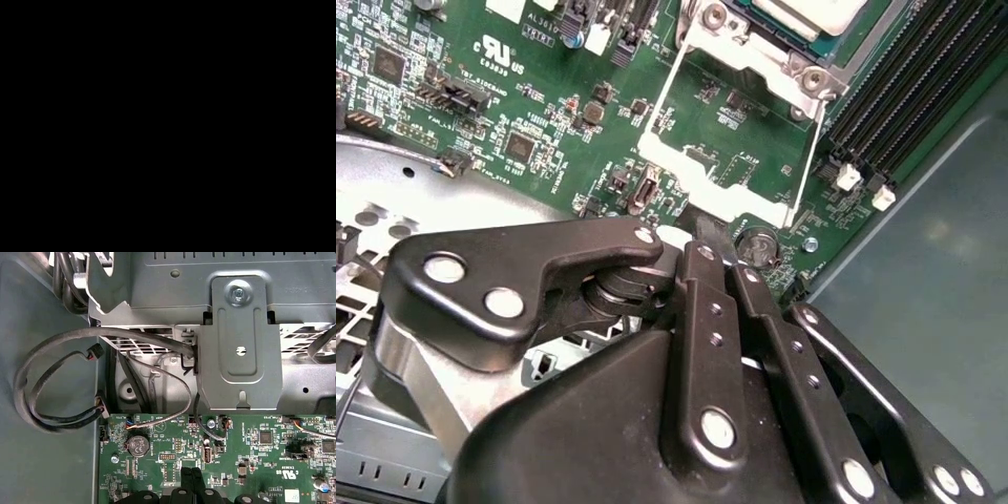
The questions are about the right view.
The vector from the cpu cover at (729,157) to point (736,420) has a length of 14 cm.
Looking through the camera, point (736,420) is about 7 cm away.
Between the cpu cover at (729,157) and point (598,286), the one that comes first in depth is point (598,286).
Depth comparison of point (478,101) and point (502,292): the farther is point (478,101).
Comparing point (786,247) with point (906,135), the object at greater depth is point (786,247).
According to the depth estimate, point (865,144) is 18 cm from the camera.
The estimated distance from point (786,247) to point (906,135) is 7 cm.
